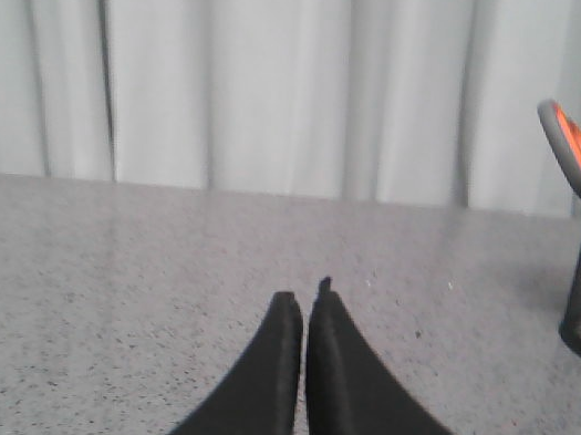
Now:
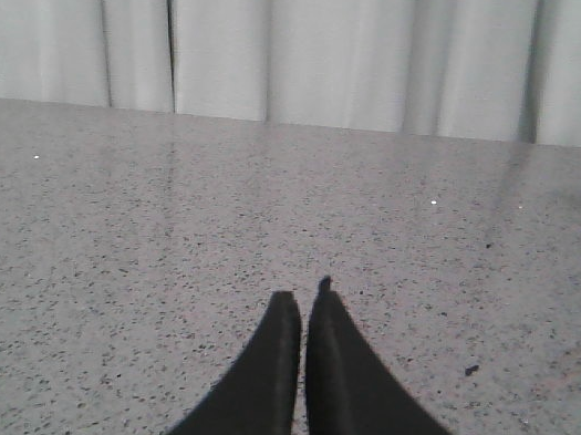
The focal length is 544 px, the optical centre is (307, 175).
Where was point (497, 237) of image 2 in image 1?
[427, 323]
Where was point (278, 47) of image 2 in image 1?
[220, 115]
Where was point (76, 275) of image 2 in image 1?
[2, 393]
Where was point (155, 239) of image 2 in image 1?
[87, 343]
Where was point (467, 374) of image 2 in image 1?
out of view
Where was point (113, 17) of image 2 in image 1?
[51, 87]
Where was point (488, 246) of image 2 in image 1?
[418, 335]
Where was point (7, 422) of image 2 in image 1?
out of view
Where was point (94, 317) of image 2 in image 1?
out of view
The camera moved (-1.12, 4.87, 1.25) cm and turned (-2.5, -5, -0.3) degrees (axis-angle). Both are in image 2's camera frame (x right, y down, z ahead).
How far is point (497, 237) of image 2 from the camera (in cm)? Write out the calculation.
Match in image 1: (427, 323)
Lens distortion: small
Without the rotation = (427, 323) rotated by (2.5, 5, 0.3) degrees = (476, 302)
Disparity in y = 302 − 237 = 65 px
Pixels from centre = 302 − 175 = 127 px
Depth = (focal length × move down − pixels from centre × move ahead) ÷ disparity = (544 × 4.87 − 127 × 1.25) ÷ 65 = (2649.28 − 158.75) ÷ 65 = 2490.53 ÷ 65 = 38.3 cm
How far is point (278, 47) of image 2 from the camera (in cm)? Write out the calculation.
Match in image 1: (220, 115)
Lens distortion: small
Without the rotation = (220, 115) rotated by (2.5, 5, 0.3) degrees = (268, 91)
Disparity in y = 91 − 47 = 44 px
Pixels from centre = 91 − 175 = -84 px
Depth = (focal length × move down − pixels from centre × move ahead) ÷ disparity = (544 × 4.87 − (-84) × 1.25) ÷ 44 = (2649.28 − (-105)) ÷ 44 = 2754.28 ÷ 44 = 62.6 cm
